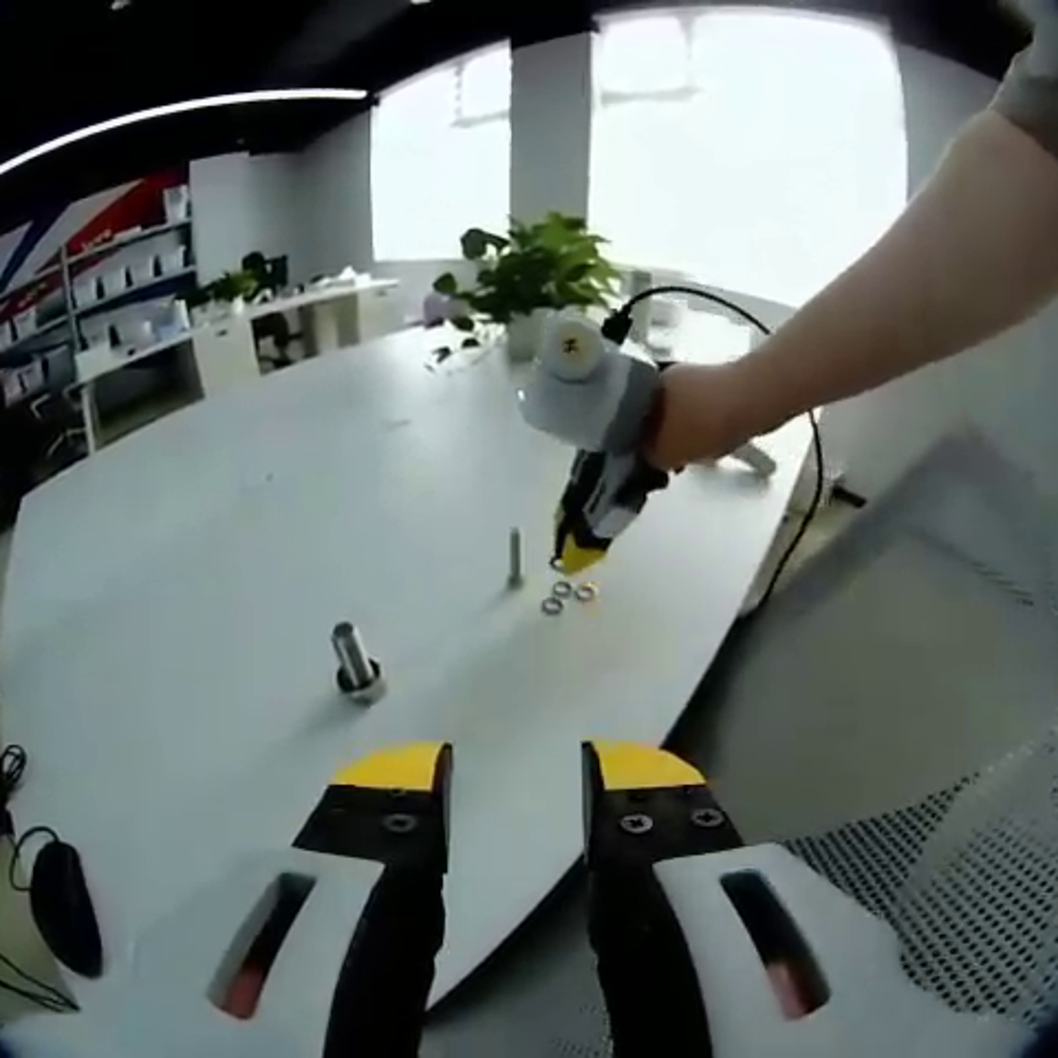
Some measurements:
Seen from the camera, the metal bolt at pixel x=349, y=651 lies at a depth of 291 mm.
